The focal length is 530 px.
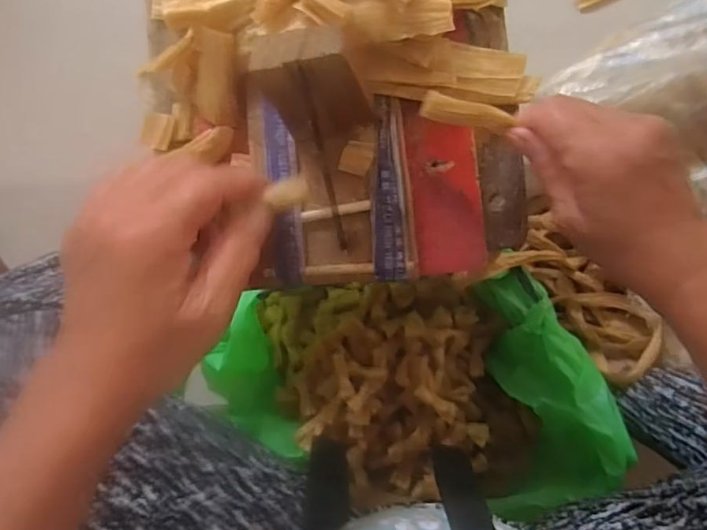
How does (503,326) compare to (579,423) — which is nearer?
(579,423)

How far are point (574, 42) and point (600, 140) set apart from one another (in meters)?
0.583

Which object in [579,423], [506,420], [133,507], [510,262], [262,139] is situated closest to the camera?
[262,139]

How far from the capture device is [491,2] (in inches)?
11.86

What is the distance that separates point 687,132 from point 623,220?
1.274 ft

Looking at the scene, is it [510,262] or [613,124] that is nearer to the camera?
[613,124]

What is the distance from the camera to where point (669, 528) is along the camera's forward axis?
39.7cm

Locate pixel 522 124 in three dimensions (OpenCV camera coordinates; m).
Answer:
(0.090, -0.075, 0.269)

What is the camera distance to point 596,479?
21.03 inches

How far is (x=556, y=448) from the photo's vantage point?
0.566 metres

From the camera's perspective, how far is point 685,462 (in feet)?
1.571

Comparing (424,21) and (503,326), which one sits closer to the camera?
(424,21)

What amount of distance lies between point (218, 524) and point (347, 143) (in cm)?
26.6

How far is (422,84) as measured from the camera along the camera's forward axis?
0.945 feet

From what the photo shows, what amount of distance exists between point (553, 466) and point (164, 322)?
1.572ft

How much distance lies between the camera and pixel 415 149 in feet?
1.014

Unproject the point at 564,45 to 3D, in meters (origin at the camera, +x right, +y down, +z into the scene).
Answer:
(0.310, -0.323, 0.729)

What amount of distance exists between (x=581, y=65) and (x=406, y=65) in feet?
1.482

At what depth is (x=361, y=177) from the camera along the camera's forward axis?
0.295 metres

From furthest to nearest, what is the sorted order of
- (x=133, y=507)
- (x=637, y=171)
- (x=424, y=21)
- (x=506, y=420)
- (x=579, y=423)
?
(x=506, y=420) → (x=579, y=423) → (x=133, y=507) → (x=424, y=21) → (x=637, y=171)

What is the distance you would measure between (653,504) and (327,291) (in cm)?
35.6

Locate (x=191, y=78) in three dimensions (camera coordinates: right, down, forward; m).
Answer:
(-0.094, -0.111, 0.311)

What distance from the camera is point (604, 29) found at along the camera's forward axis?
0.696 m
